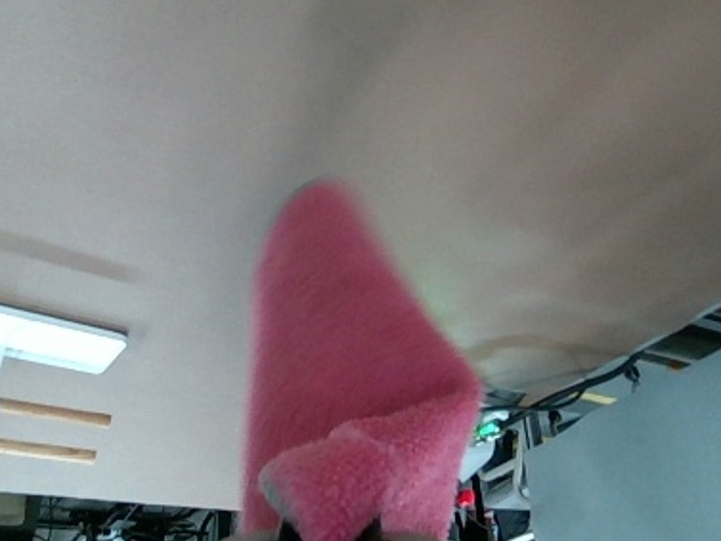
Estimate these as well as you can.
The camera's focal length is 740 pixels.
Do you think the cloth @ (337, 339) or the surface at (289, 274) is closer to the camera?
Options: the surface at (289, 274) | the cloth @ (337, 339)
the cloth @ (337, 339)
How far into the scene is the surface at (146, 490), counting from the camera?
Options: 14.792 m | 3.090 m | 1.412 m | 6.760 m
1.412 m
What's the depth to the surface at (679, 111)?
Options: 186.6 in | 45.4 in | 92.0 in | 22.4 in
22.4 in
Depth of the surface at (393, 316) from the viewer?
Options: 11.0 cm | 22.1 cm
22.1 cm
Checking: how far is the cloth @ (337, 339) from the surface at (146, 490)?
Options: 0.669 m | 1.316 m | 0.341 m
1.316 m
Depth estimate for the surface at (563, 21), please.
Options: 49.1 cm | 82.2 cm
49.1 cm
